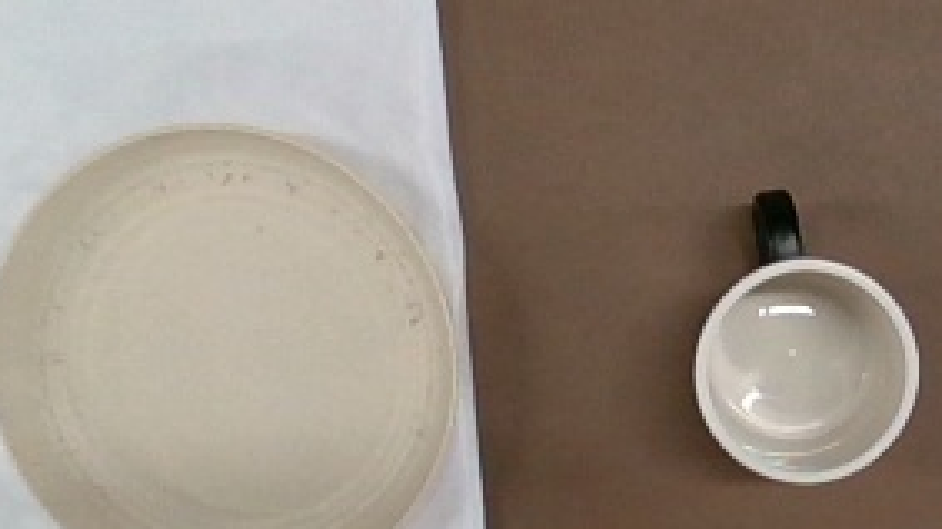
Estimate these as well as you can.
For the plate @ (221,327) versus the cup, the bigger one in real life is the plate.
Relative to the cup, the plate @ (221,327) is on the left in the image.
